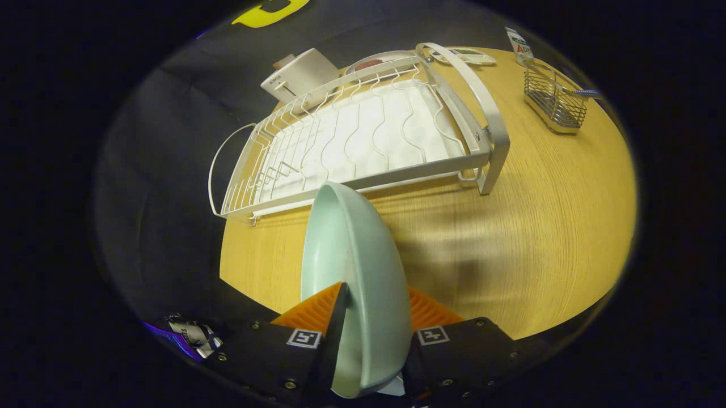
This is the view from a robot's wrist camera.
**Question:** What's the camera depth reading for point 291,271? Give it in inches. No need to be exact.
**Answer:** 10

**Question:** is point 250,265 further away than 7 inches from cam
True or false?
**Answer:** True

**Question:** In the actual world, point 444,186 is how far from point 250,265? Give it in inches. No need to be exact.
**Answer:** 14

**Question:** i need the depth for point 417,221
Give it in inches. No need to be exact.
**Answer:** 7

